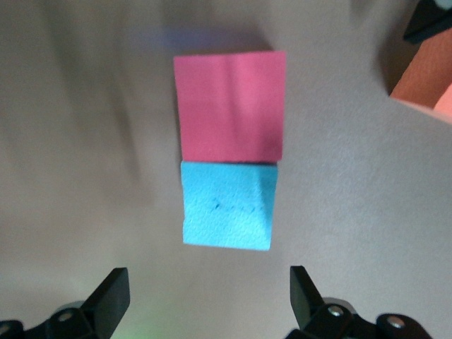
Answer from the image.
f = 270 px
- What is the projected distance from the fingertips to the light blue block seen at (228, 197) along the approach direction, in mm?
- 9 mm
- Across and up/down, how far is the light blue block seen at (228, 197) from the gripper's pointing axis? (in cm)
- 1.1 cm right; 4.3 cm up
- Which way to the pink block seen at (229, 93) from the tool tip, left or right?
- Right
